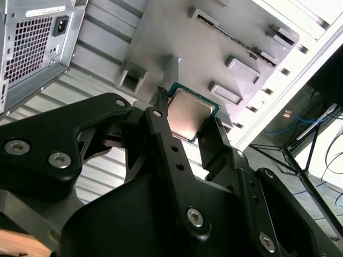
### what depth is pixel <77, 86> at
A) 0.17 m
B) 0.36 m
B) 0.36 m

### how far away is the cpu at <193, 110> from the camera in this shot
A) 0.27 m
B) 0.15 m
B) 0.15 m

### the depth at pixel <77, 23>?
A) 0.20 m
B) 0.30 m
B) 0.30 m

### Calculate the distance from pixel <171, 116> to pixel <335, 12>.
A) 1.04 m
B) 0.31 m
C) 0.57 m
B) 0.31 m

